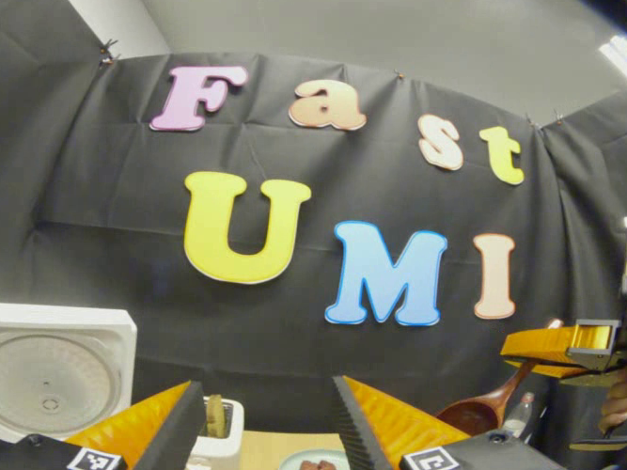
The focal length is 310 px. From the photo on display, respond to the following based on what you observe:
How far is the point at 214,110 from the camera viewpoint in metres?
0.82

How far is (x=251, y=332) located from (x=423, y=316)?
0.48 meters

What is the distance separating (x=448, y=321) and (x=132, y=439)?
2.968 ft

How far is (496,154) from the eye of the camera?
961 mm

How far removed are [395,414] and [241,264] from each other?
27.06 inches

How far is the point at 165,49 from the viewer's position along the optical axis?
2.01 meters

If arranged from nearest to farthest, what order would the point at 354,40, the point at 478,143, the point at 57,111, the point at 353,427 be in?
the point at 353,427 < the point at 57,111 < the point at 478,143 < the point at 354,40

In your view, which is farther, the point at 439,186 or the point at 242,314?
the point at 439,186

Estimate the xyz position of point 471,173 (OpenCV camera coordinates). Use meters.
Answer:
(0.541, -0.240, 0.905)

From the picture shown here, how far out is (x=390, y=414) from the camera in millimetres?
98

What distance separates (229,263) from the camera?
2.444 ft

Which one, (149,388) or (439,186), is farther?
(439,186)

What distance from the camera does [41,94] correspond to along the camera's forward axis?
0.50 m

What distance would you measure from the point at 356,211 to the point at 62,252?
35.56 inches

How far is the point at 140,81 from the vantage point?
0.80 metres

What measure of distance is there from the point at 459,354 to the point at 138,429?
958mm

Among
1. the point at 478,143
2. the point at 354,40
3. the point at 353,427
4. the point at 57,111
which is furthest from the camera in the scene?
the point at 354,40

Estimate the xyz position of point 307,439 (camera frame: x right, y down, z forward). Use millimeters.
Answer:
(11, 618, 634)

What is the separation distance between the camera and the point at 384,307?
77.7 centimetres

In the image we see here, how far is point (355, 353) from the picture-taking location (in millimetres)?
757

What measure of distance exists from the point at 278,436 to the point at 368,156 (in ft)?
3.05

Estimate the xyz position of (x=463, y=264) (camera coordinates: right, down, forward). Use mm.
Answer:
(467, 94, 843)

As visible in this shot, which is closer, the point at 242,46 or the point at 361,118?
the point at 361,118
